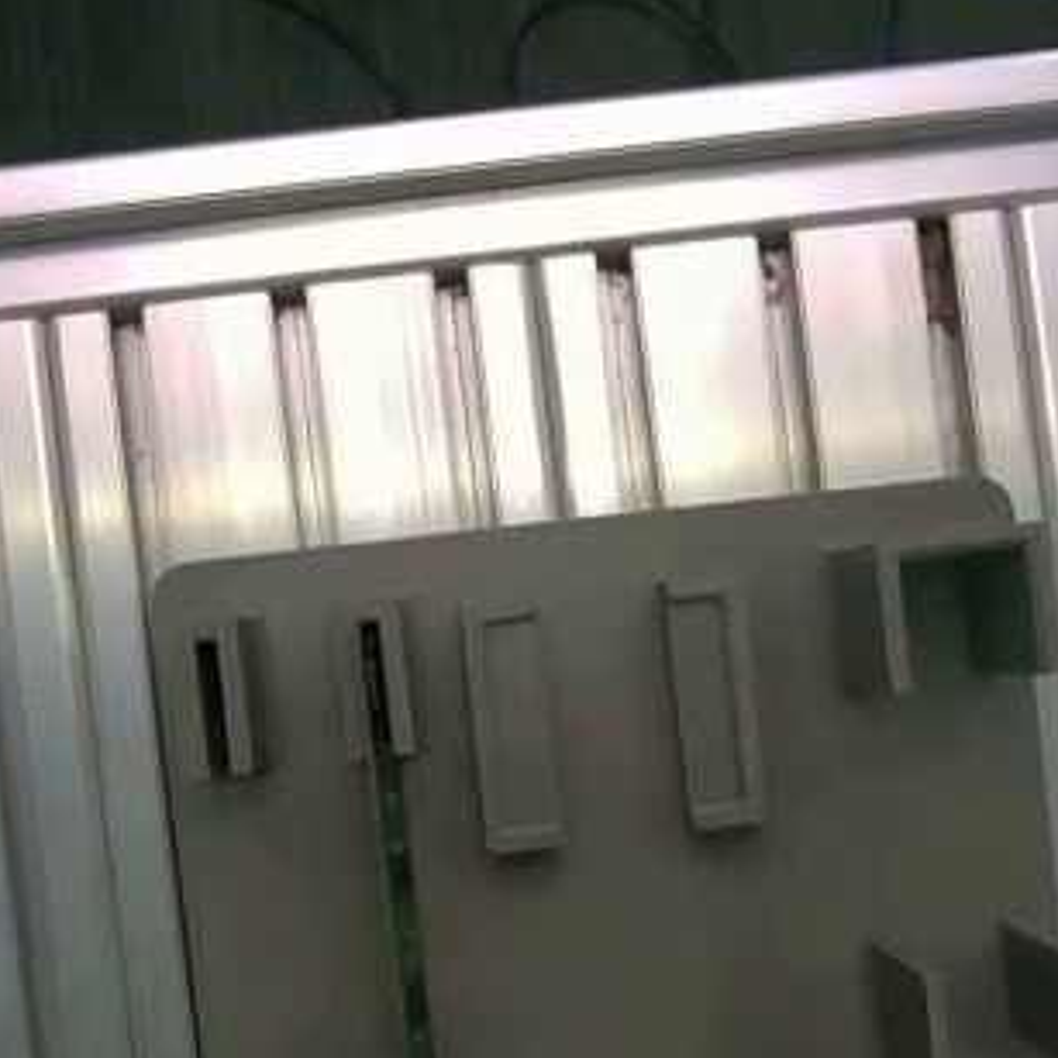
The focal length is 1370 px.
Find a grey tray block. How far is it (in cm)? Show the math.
Position in the image: (670, 835)
Edge pixels: (193, 978), (1049, 885)
Apparent size = sqrt((1049 - 193)^2 + (978 - 885)^2) = 861 px
Real size ≈ 20.4 cm
Distance = focal length * real size / apparent size = 1370 * 20.4 / 861 = 32.5 cm
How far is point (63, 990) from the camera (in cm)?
32.7
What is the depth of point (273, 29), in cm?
116.0
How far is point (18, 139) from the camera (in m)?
1.157
